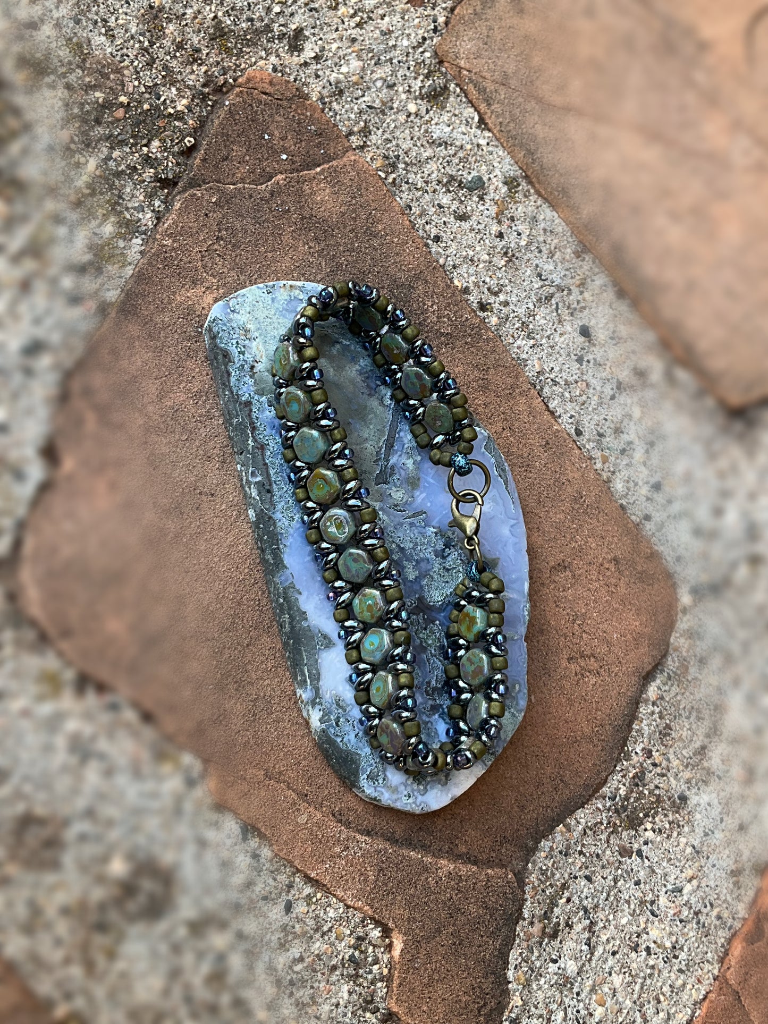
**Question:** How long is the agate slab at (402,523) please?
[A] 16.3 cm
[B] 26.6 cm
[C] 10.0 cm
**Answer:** [C] 10.0 cm

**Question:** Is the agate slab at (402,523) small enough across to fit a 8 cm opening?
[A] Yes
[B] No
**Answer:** [A] Yes

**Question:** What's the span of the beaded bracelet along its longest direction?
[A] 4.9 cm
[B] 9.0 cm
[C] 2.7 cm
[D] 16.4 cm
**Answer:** [B] 9.0 cm

